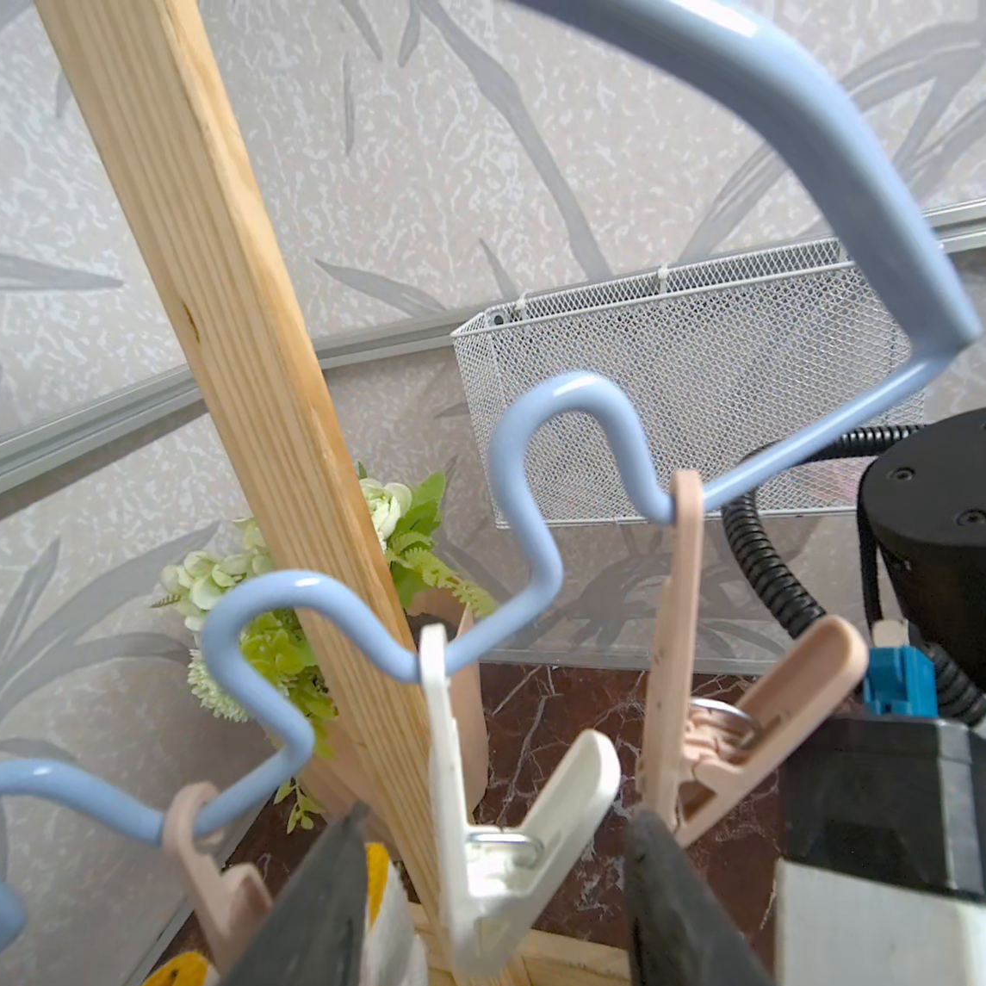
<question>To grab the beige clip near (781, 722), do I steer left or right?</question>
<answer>right</answer>
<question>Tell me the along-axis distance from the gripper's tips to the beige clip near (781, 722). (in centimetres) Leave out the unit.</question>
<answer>2.1</answer>
